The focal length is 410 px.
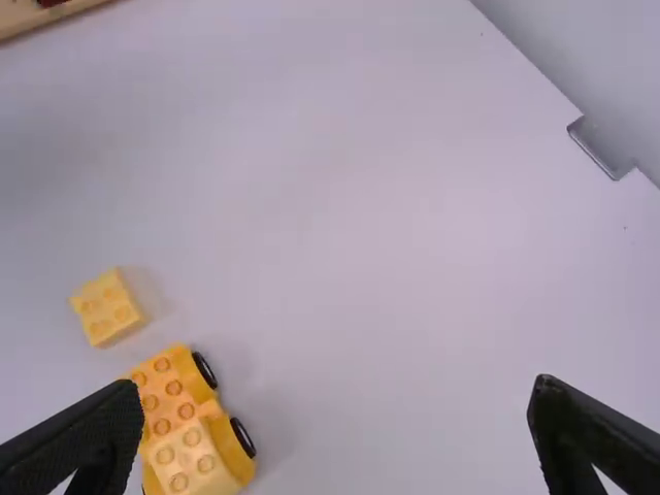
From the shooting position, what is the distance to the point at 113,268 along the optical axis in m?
0.27

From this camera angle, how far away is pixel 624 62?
0.35m

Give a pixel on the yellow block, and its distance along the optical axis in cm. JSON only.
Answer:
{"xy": [108, 307], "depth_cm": 25.8}

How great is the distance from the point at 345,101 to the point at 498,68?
15.8 cm

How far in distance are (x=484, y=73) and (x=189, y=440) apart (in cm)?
38.9

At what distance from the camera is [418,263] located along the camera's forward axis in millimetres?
310

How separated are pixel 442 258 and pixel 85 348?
262 mm

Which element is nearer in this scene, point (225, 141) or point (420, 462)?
point (420, 462)

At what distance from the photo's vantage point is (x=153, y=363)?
0.25 meters

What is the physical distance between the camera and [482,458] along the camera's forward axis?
10.57 inches

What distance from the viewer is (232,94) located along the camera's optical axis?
34.6 cm

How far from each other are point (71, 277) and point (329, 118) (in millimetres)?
234

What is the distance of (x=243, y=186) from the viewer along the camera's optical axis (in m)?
0.32

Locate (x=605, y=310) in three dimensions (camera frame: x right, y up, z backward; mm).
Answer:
(214, -46, -313)

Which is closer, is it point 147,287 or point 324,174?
point 147,287

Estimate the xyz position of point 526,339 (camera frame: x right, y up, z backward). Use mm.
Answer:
(145, -65, -299)

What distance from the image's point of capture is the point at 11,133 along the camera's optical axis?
314 millimetres

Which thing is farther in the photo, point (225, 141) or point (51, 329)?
point (225, 141)
